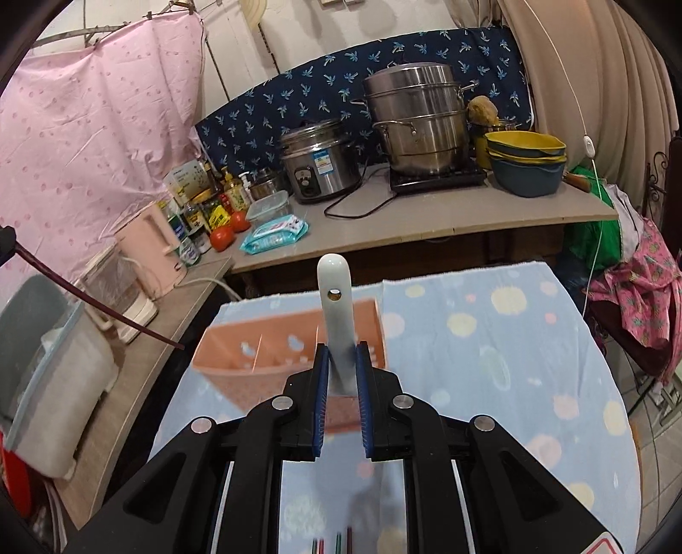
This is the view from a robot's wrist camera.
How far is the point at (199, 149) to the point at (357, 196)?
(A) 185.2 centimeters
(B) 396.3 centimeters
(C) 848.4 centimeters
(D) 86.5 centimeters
D
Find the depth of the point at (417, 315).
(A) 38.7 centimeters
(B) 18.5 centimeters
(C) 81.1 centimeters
A
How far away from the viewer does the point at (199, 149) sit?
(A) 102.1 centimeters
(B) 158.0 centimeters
A
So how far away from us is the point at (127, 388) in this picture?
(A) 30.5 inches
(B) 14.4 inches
B
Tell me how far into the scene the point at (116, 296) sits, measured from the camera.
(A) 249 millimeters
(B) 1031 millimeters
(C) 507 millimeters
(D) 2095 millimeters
C
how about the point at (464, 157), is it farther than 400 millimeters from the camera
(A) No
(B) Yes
B
